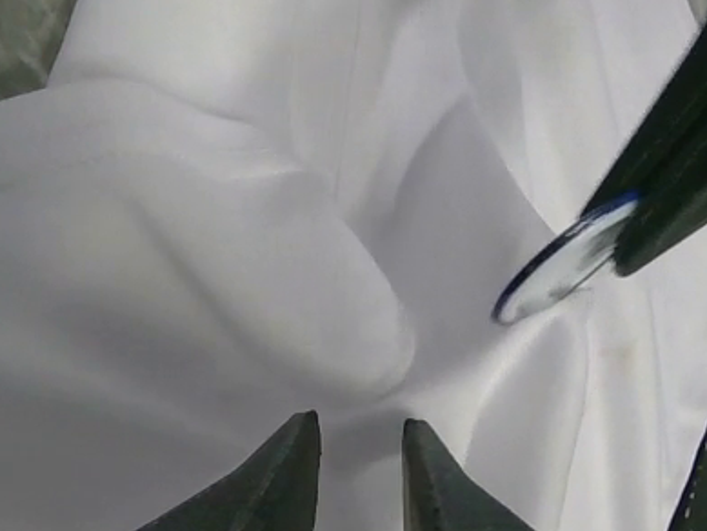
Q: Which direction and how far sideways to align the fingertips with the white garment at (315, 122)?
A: Approximately 1.6 centimeters to the left.
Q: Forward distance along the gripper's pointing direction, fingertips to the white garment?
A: Something like 9.9 centimeters.
